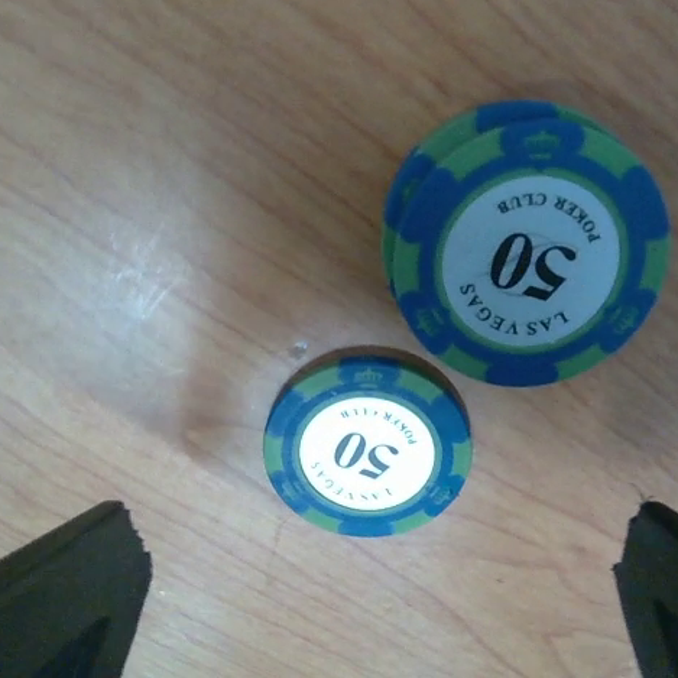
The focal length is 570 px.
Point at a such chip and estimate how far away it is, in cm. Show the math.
Pixel: (367, 445)
Opposite edges: (265, 446), (470, 446)
Size in pixels = 470 - 265 = 205 px
True size ≈ 3.9 cm
Distance = focal length * true size / size in pixels = 570 * 3.9 / 205 = 10.8 cm
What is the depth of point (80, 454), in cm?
11.3
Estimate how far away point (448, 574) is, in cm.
12.3
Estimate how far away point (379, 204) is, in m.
0.092
